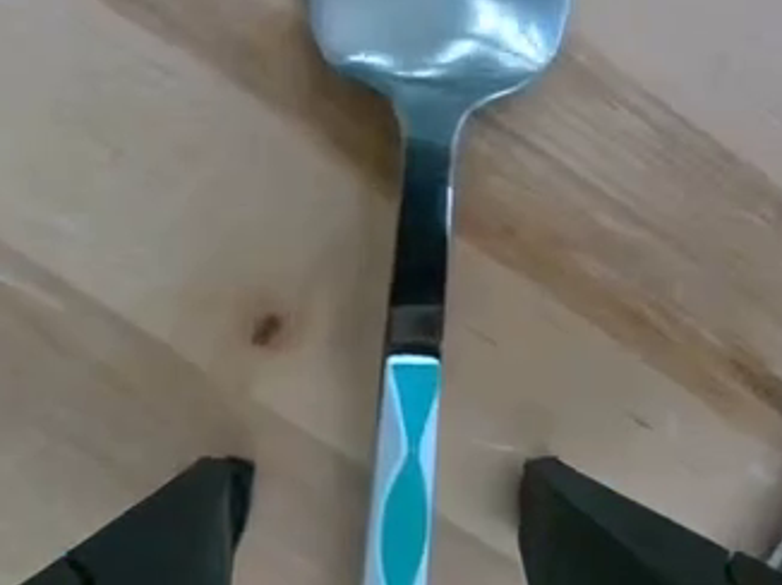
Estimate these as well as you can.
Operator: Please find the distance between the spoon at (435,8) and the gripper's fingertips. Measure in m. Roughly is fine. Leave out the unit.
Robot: 0.06
